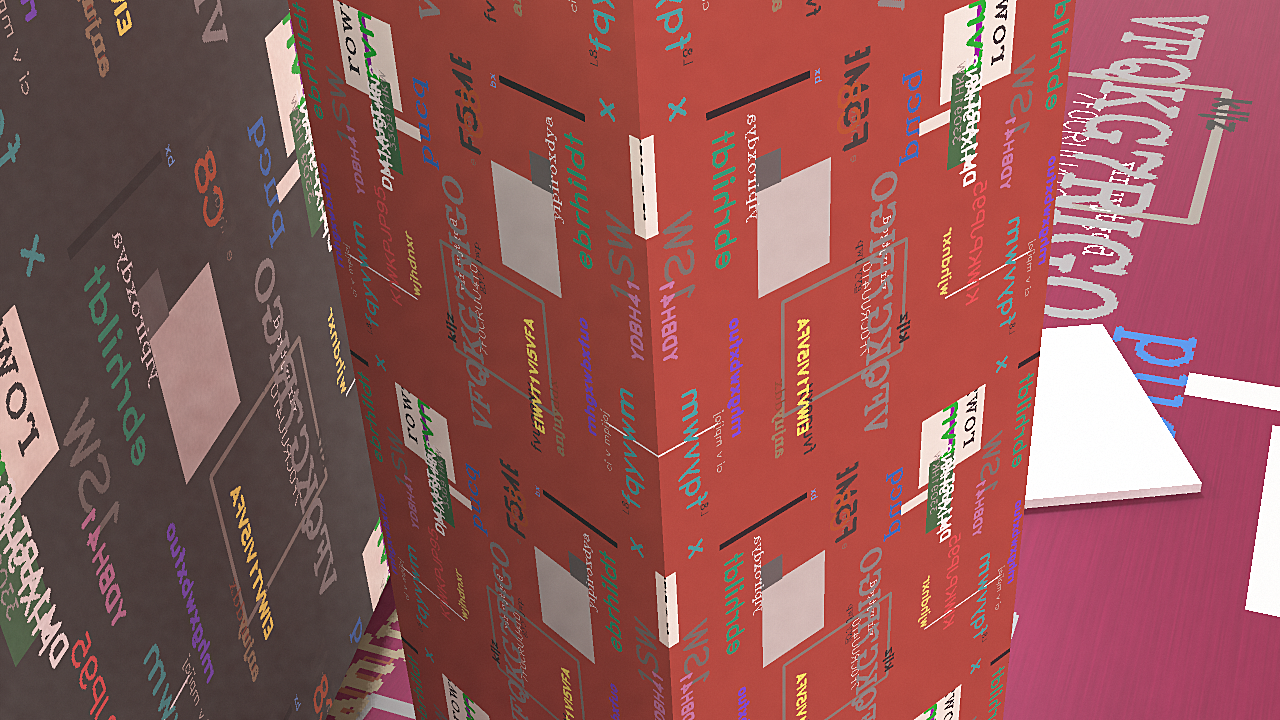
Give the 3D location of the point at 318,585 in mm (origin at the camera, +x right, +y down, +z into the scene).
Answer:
(-63, 44, 311)

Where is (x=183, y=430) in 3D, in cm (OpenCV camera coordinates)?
(-7.1, 1.1, 25.0)

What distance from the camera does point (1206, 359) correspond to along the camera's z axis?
41.1 centimetres

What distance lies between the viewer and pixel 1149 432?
0.382 metres

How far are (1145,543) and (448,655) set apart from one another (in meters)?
0.175

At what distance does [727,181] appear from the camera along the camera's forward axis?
16.5cm

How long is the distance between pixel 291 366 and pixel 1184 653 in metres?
0.186

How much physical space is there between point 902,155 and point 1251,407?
0.244 metres

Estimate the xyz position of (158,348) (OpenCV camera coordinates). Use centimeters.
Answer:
(-7.2, -0.2, 24.0)

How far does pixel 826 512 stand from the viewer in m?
0.202

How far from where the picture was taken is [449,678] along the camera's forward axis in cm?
25.1

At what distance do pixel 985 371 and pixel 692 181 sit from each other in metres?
0.069

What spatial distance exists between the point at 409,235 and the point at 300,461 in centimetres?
10.9

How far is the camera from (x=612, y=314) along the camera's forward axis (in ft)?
0.562

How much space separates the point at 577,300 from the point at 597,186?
17 mm

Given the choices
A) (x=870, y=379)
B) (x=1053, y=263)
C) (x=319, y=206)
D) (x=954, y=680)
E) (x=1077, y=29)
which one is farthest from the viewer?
(x=1077, y=29)

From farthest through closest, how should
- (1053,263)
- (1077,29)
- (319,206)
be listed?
(1077,29)
(1053,263)
(319,206)

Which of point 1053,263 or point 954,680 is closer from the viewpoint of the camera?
point 954,680

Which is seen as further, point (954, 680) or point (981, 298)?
point (954, 680)

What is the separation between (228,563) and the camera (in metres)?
0.269

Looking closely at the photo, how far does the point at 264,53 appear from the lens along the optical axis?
27.3cm

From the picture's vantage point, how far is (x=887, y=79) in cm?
17.6
